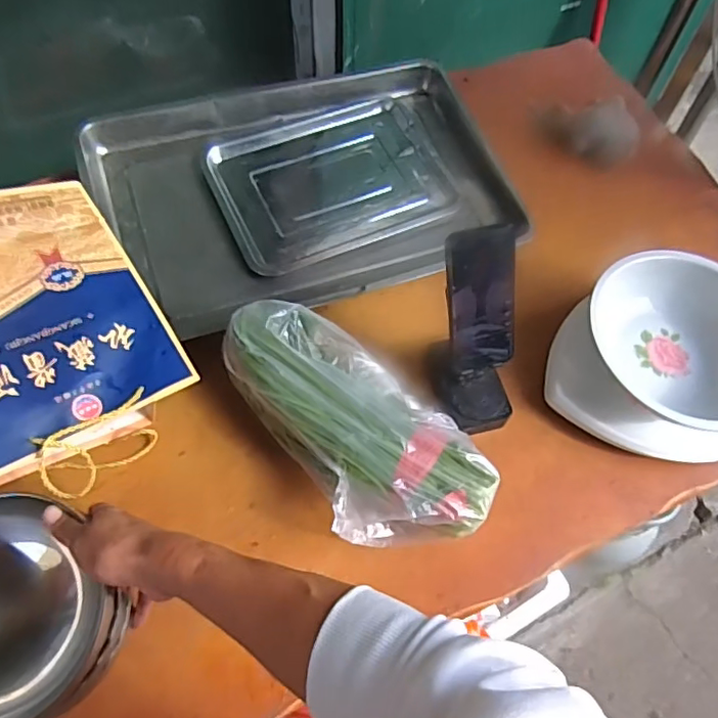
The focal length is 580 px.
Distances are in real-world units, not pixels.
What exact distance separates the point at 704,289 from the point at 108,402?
742 mm

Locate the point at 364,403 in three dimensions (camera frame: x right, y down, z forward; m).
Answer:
(0.006, 0.049, 0.642)

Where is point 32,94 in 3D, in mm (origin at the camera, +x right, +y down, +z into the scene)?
(-800, -647, 1422)

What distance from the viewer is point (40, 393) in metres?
0.622

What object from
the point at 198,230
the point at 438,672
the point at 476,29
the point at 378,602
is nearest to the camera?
the point at 438,672

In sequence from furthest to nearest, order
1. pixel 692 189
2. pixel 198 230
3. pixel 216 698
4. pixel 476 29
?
pixel 476 29
pixel 692 189
pixel 198 230
pixel 216 698

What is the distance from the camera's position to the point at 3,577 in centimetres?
51.3

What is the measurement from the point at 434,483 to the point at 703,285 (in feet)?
1.468

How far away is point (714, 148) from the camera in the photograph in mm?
1474

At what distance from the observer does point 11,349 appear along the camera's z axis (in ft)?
2.049

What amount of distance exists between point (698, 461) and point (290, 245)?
61.1 cm

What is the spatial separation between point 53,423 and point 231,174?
0.466 meters

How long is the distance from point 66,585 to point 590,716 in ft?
1.465

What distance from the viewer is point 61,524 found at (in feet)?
1.675

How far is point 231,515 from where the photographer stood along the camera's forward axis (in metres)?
0.671

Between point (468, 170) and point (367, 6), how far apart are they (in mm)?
388

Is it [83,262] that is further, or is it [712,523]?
[712,523]

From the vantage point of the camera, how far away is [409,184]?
36.41 inches

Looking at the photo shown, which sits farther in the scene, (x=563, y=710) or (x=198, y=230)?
(x=198, y=230)

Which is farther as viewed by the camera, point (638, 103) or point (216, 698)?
point (638, 103)

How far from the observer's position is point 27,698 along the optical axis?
46.2 cm

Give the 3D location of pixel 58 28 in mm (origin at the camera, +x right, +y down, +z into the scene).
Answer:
(-722, -796, 1397)

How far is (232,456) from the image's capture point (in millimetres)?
705
